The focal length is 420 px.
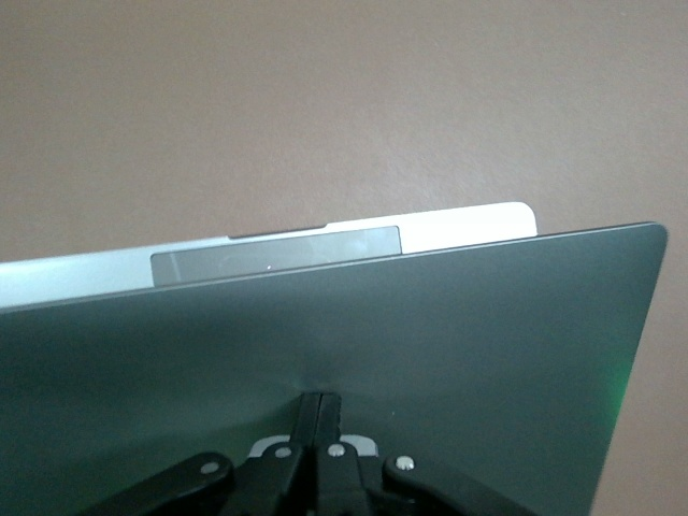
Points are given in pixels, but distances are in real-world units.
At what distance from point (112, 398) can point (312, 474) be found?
91mm

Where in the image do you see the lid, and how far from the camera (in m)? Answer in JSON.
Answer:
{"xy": [452, 344], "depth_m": 0.171}

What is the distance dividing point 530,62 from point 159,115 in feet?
0.736

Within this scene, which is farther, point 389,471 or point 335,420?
point 335,420

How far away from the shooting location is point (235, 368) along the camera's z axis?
0.536 feet

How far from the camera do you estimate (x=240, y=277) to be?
157 millimetres

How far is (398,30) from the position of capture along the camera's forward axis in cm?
24.7

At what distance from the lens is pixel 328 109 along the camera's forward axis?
24.0cm

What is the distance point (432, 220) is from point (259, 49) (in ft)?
0.456

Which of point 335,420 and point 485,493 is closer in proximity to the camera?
point 485,493

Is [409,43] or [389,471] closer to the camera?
[389,471]

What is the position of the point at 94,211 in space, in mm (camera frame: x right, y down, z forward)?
(-135, -27, 220)

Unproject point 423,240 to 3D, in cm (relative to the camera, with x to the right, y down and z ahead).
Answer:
(4.4, -1.3, 24.2)

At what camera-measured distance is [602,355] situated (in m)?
0.180

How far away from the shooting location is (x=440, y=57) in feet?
0.822

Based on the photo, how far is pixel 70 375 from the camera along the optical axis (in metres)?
0.158

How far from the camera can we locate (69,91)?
22.0 cm

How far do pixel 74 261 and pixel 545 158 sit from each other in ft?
0.906
